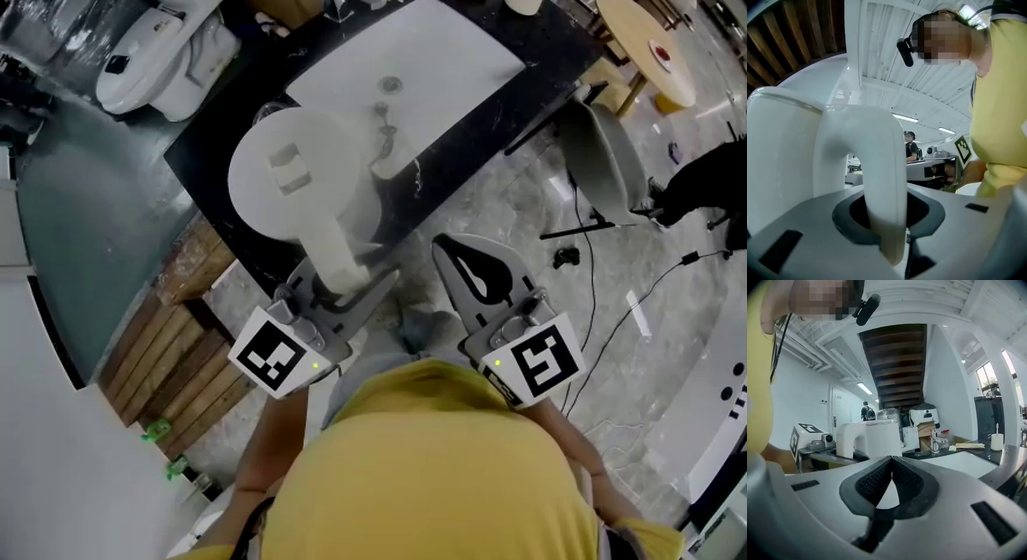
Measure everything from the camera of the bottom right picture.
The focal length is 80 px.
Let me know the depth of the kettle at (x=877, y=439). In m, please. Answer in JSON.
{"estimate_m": 0.192}
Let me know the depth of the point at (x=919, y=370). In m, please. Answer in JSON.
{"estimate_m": 1.709}
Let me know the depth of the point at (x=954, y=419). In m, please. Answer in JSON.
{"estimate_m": 1.072}
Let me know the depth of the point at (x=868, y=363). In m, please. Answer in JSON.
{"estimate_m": 1.616}
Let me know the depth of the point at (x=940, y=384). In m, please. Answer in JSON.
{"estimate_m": 1.328}
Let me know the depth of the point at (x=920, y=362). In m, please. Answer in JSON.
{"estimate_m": 1.609}
